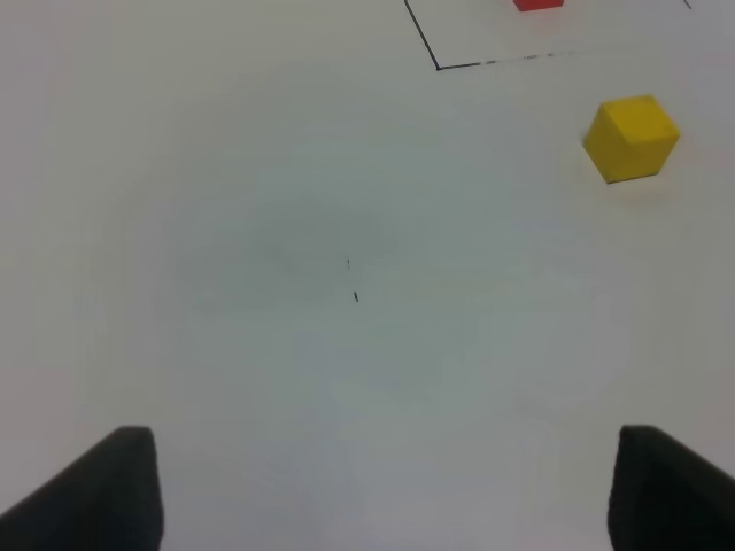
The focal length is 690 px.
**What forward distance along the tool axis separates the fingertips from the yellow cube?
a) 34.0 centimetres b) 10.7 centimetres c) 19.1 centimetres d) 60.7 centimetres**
a

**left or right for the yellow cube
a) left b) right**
b

